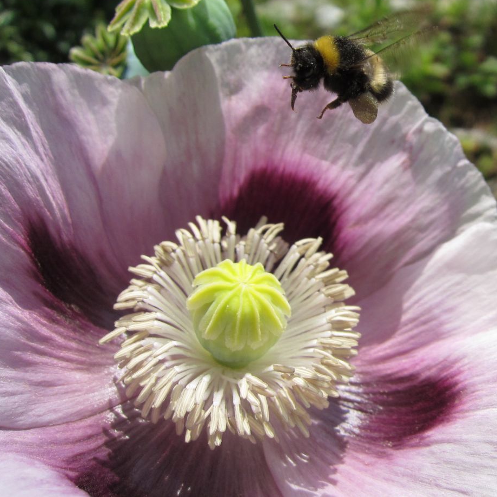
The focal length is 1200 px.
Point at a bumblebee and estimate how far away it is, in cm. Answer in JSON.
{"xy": [351, 65], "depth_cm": 19.5}
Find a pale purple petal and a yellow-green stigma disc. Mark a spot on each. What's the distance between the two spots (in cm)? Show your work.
Pale purple petal: pixel (339, 167), depth ≈ 20.9 cm
Yellow-green stigma disc: pixel (238, 311), depth ≈ 19.0 cm
Gap across the image ≈ 2.8 cm
Depth gap = 20.9 - 19.0 = 1.9 cm
Straight-line distance = √(gap across the image² + depth gap²) = √(2.8² + 1.9²) = 3.4 cm
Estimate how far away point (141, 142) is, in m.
0.196
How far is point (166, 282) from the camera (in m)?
0.200
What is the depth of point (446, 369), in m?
0.198
